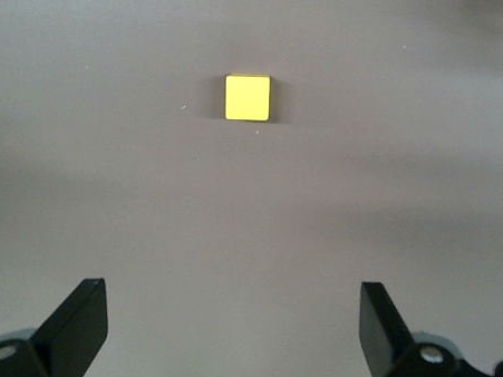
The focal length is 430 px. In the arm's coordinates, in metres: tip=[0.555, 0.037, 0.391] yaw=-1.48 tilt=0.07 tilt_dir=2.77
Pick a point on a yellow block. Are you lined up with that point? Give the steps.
Yellow block: pixel (247, 89)
Spot straight below the gripper: (263, 128)
Gap right in the image ≈ -0.017 m
Gap up in the image ≈ 0.053 m
Image right, in the arm's axes = (cos(yaw), sin(yaw)) = (cos(-1.48), sin(-1.48)) = (0.091, -0.996)
Image up, in the arm's axes = (-sin(yaw), cos(yaw)) = (0.996, 0.091)
Move = gap right × image right + gap up × image up = -0.017 × (0.091, -0.996) + 0.053 × (0.996, 0.091) = (0.051, 0.022) m
Goal = tip + move = (0.555, 0.037) + (0.051, 0.022) = (0.606, 0.059) m
Distance to move = √(0.051² + 0.022²) = 0.056 m
Lined up (within 0.02 m)? 0.056 ≥ 0.02, so no
